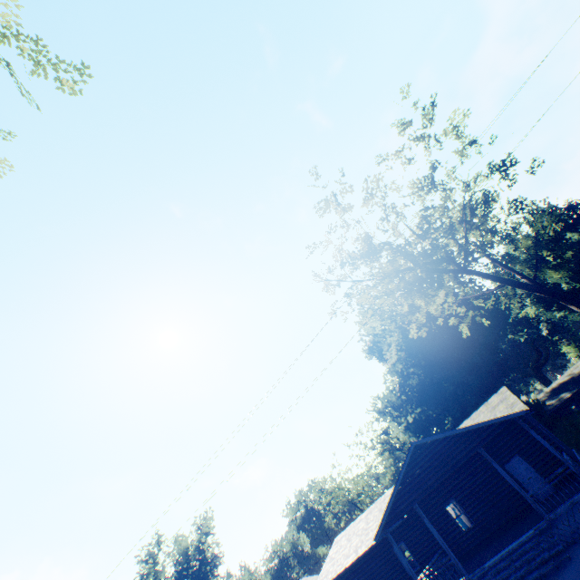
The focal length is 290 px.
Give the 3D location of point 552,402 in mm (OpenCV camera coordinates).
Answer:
(36498, 15696, 40344)

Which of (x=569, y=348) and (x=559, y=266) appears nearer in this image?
(x=559, y=266)

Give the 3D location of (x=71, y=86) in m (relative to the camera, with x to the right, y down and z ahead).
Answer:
(-4.29, -3.99, 5.68)

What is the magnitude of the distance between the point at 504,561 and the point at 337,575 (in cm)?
1349

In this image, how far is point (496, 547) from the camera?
15656 mm

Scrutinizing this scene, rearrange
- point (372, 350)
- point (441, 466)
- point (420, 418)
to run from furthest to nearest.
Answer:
point (372, 350) → point (420, 418) → point (441, 466)

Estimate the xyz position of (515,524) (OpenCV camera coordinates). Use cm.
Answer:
(1319, 1372, 1698)

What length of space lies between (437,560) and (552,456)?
9497mm

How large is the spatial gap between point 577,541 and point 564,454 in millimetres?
4521

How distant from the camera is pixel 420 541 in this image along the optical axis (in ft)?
65.6

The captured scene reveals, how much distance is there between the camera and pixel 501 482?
18.3 meters

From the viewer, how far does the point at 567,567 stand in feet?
37.4

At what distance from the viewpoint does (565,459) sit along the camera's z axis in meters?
13.5

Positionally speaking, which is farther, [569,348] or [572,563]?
[569,348]

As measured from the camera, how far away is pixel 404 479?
17359mm

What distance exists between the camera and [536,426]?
1855 centimetres

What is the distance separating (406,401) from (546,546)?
27.3 m

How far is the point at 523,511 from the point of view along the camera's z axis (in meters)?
17.3

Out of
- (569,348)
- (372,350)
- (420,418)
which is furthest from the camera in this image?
(569,348)

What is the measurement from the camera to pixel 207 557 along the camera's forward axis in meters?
74.1

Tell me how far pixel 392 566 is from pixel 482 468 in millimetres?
9671

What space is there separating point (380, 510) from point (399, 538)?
3.59 m

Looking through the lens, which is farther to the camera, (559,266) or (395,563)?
(395,563)
